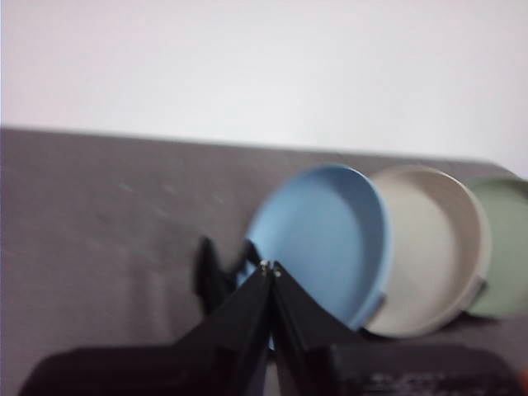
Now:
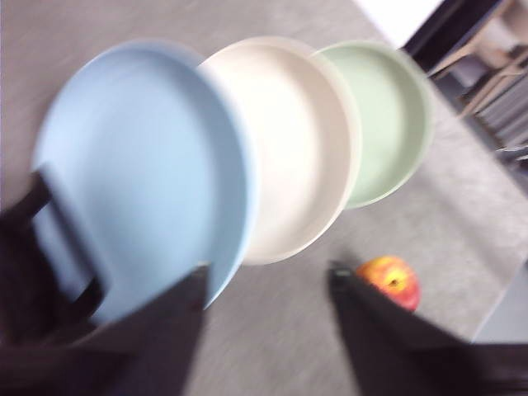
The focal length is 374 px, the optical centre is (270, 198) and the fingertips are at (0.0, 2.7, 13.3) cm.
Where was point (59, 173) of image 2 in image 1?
[261, 246]
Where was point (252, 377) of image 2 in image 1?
out of view
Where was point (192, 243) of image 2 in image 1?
[340, 292]
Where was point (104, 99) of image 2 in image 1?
[294, 202]
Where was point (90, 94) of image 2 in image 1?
[285, 198]
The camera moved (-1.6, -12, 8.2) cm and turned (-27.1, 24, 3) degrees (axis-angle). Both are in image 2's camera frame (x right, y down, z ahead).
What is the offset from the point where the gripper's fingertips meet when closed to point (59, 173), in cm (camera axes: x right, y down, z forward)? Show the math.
Match in image 1: (261, 246)
Lens distortion: small
With the camera's turn undone = (261, 246) rotated by (27.1, -24, -3) degrees = (82, 61)
Disparity in y = 61 − 173 = -112 px
Pixels from centre = 61 − 198 = -137 px
Depth = (focal length × move down − pixels from centre × move ahead) ÷ disparity = (374 × (-12) − (-137) × 8.2) ÷ (-112) = (-4488 − (-1123.4)) ÷ (-112) = -3364.6 ÷ (-112) = 30.0 cm
Right of the camera ≈ -16.7 cm
Down from the camera ≈ -2.0 cm
From the fingertips = (right, down, depth) − fingertips = (-16.7, -2.0, 30.0) − (0.0, 2.7, 13.3) = (-16.7, -4.7, 16.7) cm
Between the fingers? no
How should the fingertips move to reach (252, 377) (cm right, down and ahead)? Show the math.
Match in image 1: out of view, so can't triangulate
Depth by eye ≈ 33.9 cm
Right of the camera = (x − centre x) × depth ÷ focal length = (252 − 270) × 33.9 ÷ 374 = -1.6 cm
Down from the camera = (y − centre y) × depth ÷ focal length = (377 − 198) × 33.9 ÷ 374 = 16.2 cm
From the fingertips = (right, down, depth) − fingertips = (-1.6, 16.2, 33.9) − (0.0, 2.7, 13.3) = (-1.6, 13.5, 20.6) cm
Between the fingers? no
